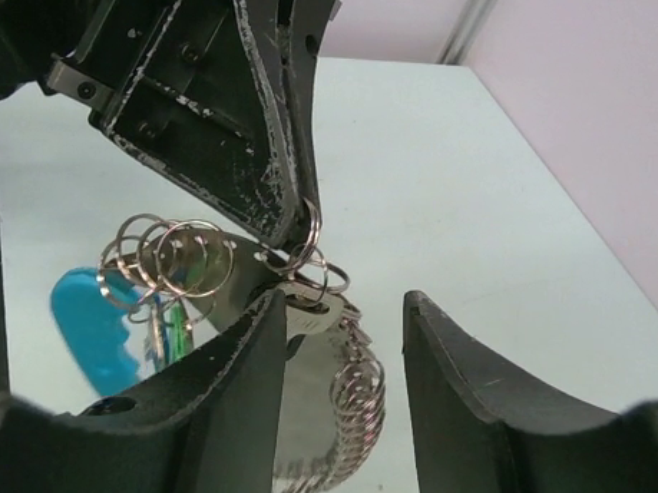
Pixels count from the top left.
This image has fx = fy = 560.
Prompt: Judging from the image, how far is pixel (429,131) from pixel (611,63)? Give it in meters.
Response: about 0.248 m

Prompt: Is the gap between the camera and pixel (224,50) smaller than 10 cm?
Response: no

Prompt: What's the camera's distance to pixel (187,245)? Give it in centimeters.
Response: about 16.6 cm

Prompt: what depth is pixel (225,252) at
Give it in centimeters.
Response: about 16.6 cm

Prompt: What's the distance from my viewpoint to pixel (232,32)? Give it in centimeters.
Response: about 18.9 cm

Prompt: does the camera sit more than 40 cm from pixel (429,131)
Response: yes

